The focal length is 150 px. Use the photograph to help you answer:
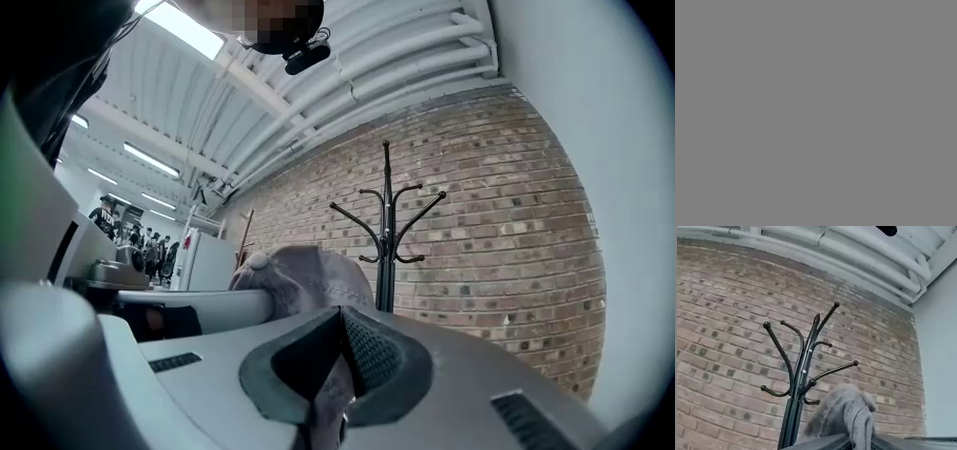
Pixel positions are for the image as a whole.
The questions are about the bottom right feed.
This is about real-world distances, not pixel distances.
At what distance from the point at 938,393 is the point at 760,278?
1630 mm

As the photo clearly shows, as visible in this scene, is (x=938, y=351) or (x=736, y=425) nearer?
(x=736, y=425)

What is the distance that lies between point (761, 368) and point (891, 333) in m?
1.027

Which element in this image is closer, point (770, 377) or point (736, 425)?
point (736, 425)

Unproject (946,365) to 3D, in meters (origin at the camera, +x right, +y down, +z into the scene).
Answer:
(0.965, 0.179, 0.810)

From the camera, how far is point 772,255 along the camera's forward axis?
4.454 feet

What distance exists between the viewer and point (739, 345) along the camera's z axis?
2.699ft

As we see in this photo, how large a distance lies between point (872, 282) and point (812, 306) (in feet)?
2.229

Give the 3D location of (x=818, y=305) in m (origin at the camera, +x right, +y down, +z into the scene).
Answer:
(0.007, -0.244, 1.122)

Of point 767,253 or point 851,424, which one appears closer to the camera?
point 851,424

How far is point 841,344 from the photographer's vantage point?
3.196 ft

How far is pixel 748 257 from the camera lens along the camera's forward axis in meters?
1.277

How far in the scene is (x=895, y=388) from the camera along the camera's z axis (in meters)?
0.869

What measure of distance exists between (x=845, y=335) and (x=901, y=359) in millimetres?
509

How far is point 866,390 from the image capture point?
82.0 cm

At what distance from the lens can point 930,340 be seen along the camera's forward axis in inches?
41.73

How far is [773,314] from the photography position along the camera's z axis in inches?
38.86

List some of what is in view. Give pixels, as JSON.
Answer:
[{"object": "strand", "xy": [854, 418]}]
